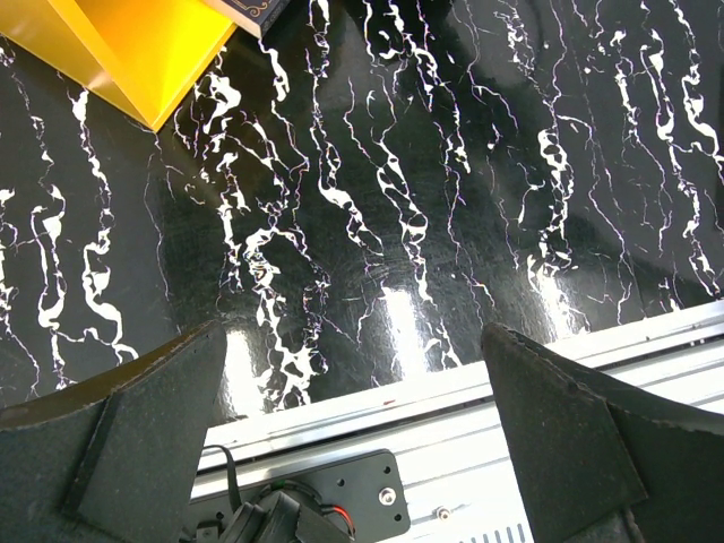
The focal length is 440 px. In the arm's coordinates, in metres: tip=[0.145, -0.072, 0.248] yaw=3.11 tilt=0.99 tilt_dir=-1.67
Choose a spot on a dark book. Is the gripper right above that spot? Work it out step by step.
Dark book: pixel (257, 22)
Where the gripper would land: (331, 330)
Error right in the image ≈ -0.072 m
Error up in the image ≈ 0.267 m
Image right, in the arm's axes = (cos(yaw), sin(yaw)) = (cos(3.11), sin(3.11)) = (-1.000, 0.032)
Image up, in the arm's axes = (-sin(yaw), cos(yaw)) = (-0.032, -1.000)
Move = error right × image right + error up × image up = -0.072 × (-1.000, 0.032) + 0.267 × (-0.032, -1.000) = (0.063, -0.269) m
New position = tip + move = (0.145, -0.072) + (0.063, -0.269) = (0.208, -0.341) m
Length of the move = √(0.063² + (-0.269)²) = 0.276 m
Lined up (within 0.02 m)? 0.276 ≥ 0.02, so no
